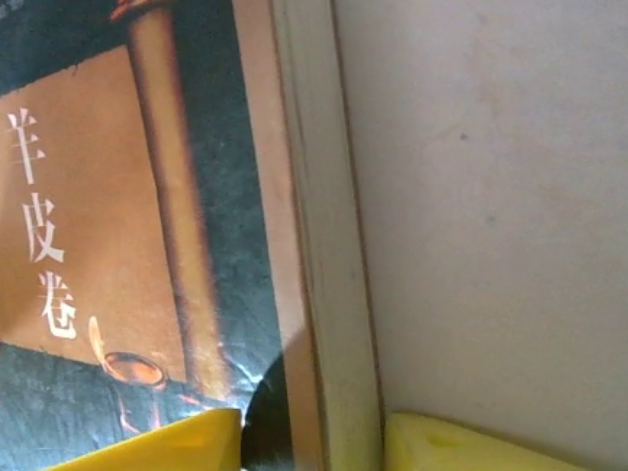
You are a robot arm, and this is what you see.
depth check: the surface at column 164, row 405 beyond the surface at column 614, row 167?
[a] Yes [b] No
[a] Yes
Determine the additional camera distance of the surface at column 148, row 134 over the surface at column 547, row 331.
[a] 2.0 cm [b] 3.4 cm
[a] 2.0 cm
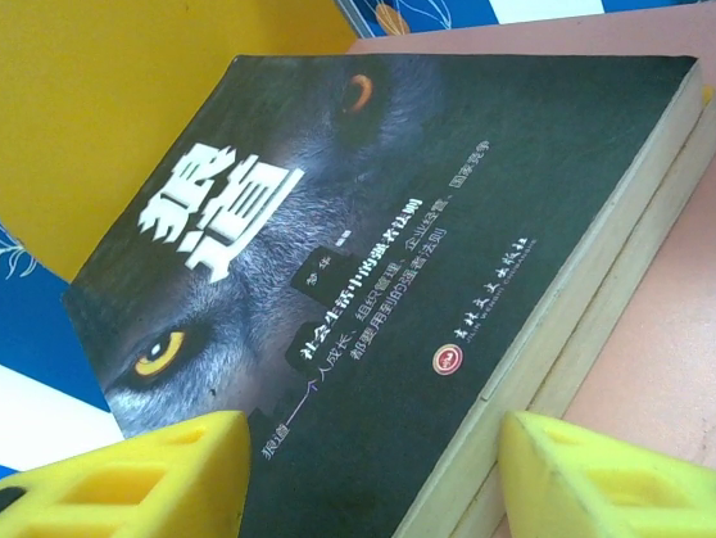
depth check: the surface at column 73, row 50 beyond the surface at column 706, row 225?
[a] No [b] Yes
[b] Yes
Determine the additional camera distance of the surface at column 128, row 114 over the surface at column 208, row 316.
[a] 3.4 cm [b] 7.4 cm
[b] 7.4 cm
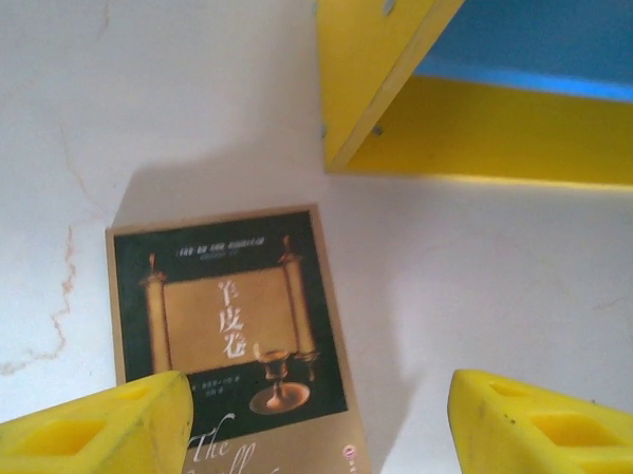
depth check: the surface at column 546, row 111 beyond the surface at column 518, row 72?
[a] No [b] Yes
[b] Yes
